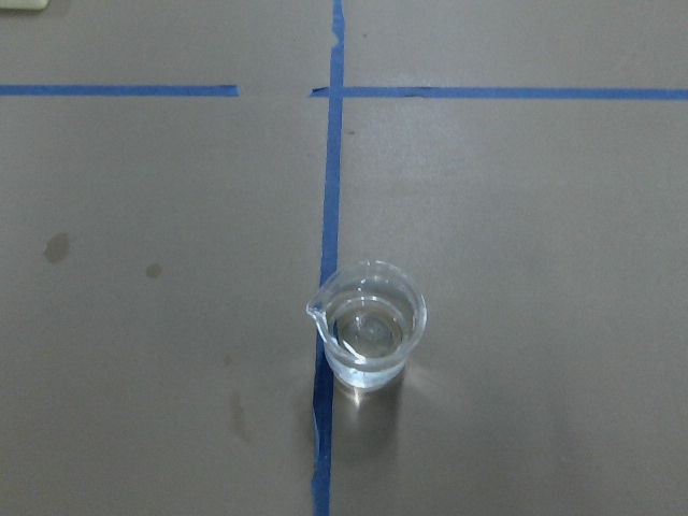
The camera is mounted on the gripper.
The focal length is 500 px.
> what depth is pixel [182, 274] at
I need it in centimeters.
Approximately 29.8 centimeters.
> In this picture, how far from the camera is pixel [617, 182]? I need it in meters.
I'd estimate 0.327 meters.
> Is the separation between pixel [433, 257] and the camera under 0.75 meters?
yes
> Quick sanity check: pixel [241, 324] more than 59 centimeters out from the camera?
no
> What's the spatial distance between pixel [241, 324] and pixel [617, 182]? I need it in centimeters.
Best guess: 25.8 centimeters.
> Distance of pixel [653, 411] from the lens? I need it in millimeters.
It's roughly 263 millimeters from the lens.
